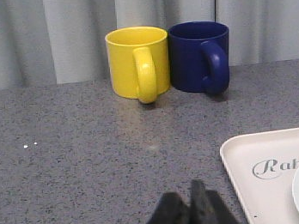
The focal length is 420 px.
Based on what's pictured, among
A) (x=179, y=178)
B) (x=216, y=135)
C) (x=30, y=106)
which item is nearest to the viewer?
(x=179, y=178)

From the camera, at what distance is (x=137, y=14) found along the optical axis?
2.109ft

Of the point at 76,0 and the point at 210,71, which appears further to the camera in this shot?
the point at 76,0

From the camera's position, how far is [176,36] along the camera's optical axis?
641 millimetres

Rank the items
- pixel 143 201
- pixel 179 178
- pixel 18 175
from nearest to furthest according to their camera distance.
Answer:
pixel 143 201 < pixel 179 178 < pixel 18 175

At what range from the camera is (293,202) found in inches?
14.86

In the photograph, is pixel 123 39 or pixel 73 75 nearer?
pixel 123 39

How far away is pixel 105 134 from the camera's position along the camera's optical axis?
525 millimetres

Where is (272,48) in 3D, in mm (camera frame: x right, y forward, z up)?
(203, 688, 106)

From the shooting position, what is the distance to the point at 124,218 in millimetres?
383

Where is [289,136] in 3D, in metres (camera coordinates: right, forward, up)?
(0.160, 0.469, -0.028)

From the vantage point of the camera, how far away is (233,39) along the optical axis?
664 mm

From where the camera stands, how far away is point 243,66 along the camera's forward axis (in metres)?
0.682

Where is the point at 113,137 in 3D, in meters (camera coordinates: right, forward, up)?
(-0.044, 0.517, -0.031)

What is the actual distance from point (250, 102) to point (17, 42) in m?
0.368

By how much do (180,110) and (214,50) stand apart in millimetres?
91

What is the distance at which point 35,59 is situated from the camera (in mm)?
690

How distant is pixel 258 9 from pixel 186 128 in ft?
0.844

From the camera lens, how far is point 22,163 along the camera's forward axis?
0.484 metres

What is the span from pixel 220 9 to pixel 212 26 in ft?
0.108

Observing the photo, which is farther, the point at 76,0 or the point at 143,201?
the point at 76,0

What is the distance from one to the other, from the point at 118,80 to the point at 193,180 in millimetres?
237

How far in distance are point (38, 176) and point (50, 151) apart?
0.163ft
